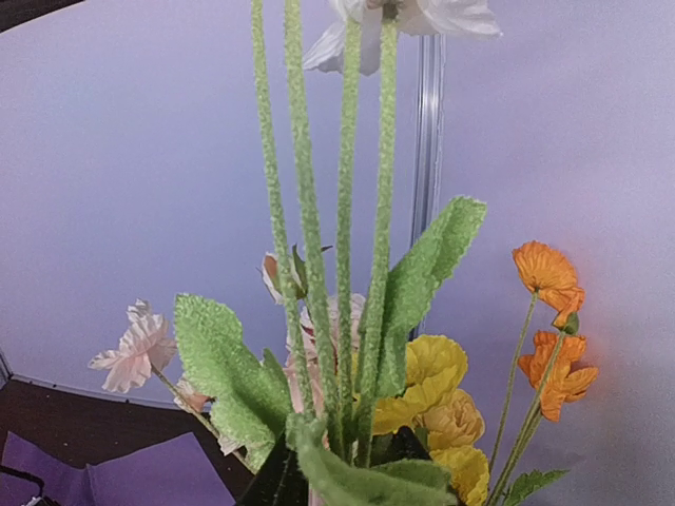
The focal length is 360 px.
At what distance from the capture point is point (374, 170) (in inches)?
24.42

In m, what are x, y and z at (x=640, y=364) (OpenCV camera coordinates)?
(0.196, 0.075, 0.170)

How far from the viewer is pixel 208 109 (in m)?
0.575

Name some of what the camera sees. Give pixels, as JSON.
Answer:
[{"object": "white flower", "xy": [452, 17]}]

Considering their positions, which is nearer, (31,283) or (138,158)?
(138,158)

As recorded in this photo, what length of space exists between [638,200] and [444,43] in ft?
1.491

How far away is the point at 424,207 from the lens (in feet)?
2.040

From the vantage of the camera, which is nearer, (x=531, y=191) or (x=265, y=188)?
(x=531, y=191)

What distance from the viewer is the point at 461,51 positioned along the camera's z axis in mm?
451

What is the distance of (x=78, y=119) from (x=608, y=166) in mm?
831

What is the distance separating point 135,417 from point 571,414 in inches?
34.50

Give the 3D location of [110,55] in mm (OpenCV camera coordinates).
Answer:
(-451, -379, 519)

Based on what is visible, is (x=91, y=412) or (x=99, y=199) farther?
(x=91, y=412)

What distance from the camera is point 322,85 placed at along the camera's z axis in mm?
571

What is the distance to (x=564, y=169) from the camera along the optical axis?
0.847 ft

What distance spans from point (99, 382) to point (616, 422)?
1.044 meters

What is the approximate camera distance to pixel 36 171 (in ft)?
1.888

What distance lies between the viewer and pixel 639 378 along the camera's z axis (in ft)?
0.555
